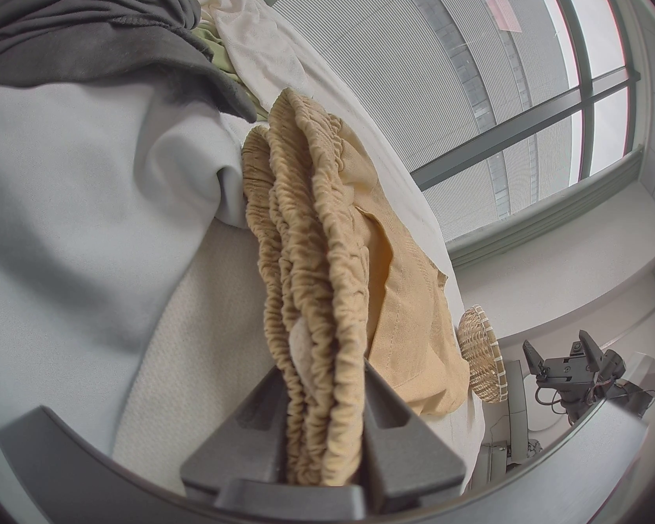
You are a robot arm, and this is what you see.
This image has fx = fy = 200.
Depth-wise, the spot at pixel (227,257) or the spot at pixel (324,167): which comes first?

The spot at pixel (324,167).

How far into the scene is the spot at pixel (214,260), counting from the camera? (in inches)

3.3 inches.

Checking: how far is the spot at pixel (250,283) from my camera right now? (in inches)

3.8 inches.

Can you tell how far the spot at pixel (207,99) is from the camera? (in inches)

2.6 inches.

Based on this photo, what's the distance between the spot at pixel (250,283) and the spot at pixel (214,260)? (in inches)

0.8 inches.

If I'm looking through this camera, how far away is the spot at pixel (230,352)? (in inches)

3.0 inches.

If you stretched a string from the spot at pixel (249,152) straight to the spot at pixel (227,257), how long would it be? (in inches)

2.0 inches.

